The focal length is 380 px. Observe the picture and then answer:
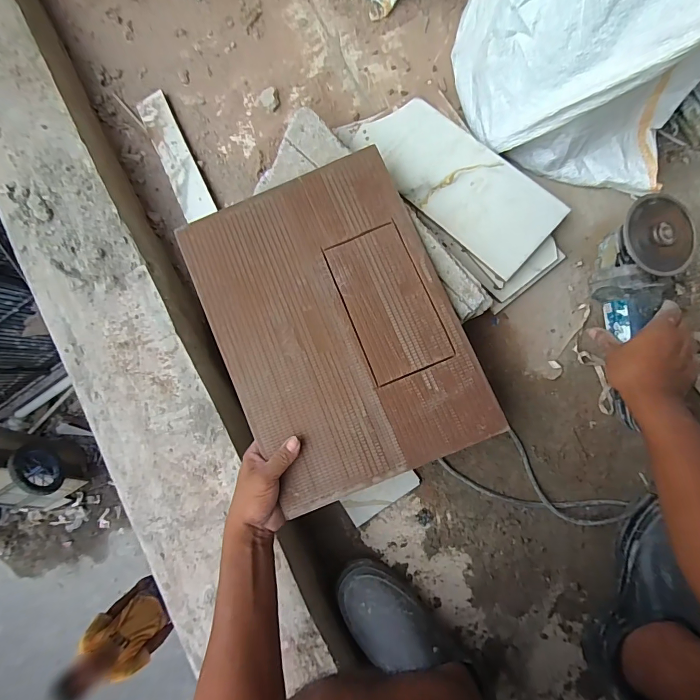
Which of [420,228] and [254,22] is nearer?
[420,228]

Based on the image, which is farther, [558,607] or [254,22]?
[254,22]

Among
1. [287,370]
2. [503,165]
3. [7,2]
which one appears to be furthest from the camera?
[7,2]

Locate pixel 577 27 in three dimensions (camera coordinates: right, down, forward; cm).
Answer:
(23.8, -33.7, 40.0)

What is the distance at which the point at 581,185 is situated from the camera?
54.4cm

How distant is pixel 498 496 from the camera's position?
1.804 feet

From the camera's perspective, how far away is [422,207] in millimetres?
546

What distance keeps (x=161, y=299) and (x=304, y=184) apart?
0.254 m

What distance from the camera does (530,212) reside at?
519 millimetres

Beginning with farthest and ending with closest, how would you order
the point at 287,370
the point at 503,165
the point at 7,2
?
the point at 7,2 > the point at 503,165 > the point at 287,370

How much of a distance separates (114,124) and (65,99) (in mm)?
81

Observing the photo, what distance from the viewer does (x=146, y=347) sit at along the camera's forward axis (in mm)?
532

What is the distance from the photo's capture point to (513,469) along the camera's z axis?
0.549 meters

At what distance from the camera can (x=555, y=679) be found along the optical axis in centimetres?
53.4

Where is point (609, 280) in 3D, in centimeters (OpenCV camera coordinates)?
(32.7, -8.8, 48.2)

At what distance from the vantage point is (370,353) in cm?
46.7

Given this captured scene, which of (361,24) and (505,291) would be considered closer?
(505,291)

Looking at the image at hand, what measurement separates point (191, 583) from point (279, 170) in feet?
1.872

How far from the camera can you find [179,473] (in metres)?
0.517

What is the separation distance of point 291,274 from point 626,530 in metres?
0.554

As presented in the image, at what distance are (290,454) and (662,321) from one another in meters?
0.458

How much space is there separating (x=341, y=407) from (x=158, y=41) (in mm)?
709

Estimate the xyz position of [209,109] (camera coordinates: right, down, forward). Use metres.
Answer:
(-0.235, -0.403, 0.639)
